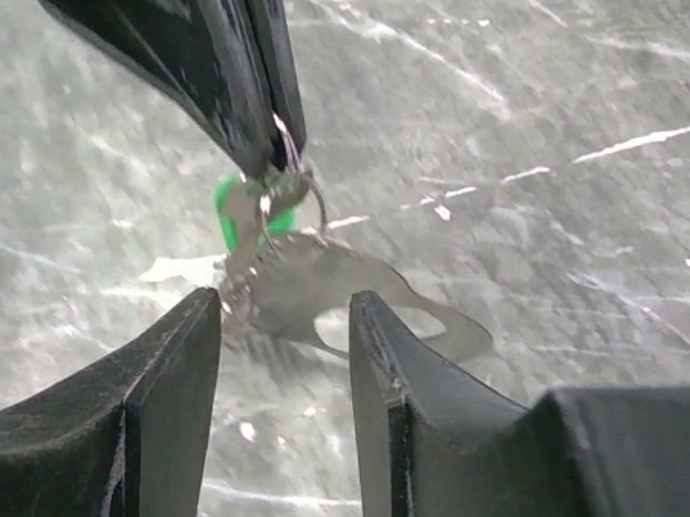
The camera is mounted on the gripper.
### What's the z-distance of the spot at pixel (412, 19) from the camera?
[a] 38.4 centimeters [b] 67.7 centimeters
[a]

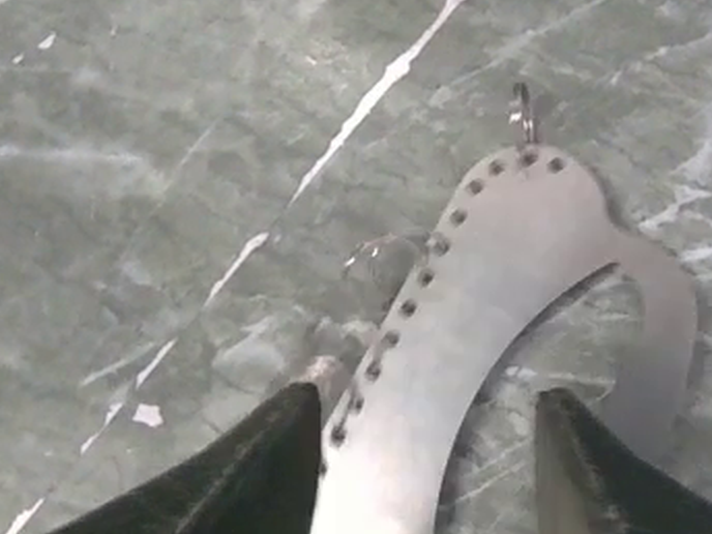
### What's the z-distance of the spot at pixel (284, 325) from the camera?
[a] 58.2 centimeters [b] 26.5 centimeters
[b]

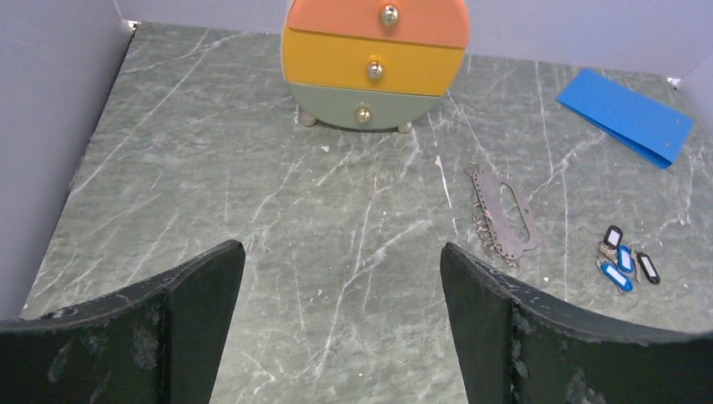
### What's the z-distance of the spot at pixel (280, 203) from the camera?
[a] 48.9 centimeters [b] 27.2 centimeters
[a]

